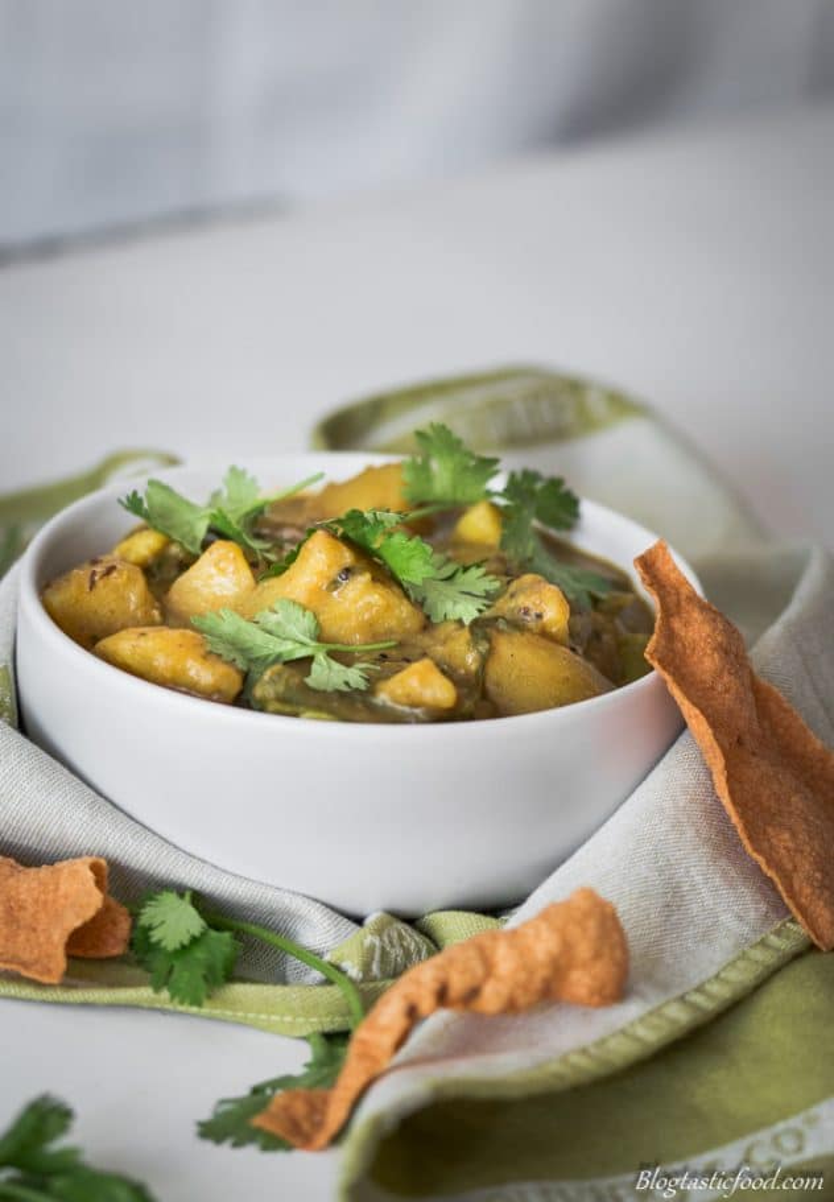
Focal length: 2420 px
Give me the width of the white ceramic bowl, please.
Roughly 13.6 cm.
How long does the crisp flatbread cracker at (474, 987) measure from end to end?
Maybe 8.4 cm.
the depth at the potato chunk at (341, 594)?
Roughly 55.4 cm.
How far apart are the coriander garnish at (287, 645) and the cilantro sprig at (211, 950) in real space, point to point?
It's about 7.0 cm.
